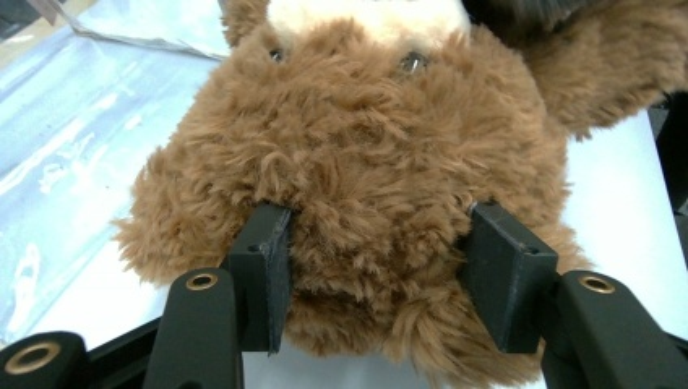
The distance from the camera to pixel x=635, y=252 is 17.7 cm.
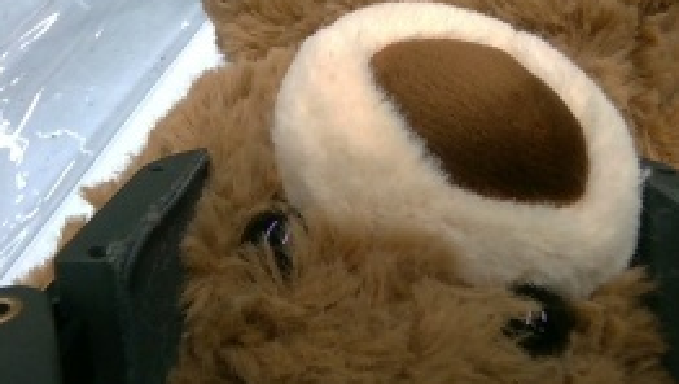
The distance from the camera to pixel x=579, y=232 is 7.4 cm.
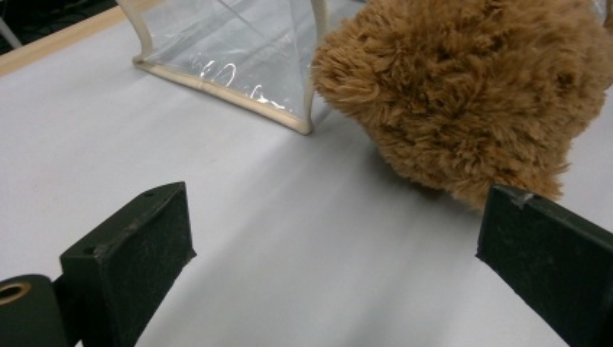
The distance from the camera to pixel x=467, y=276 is 18.5 cm.
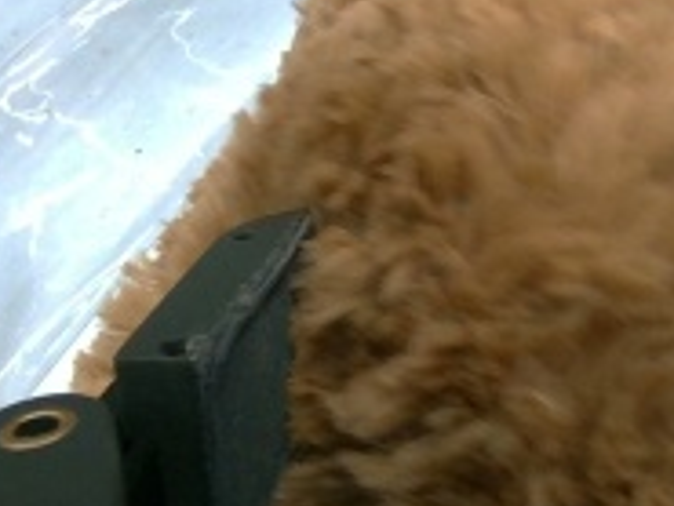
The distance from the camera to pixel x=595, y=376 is 7.9 cm.
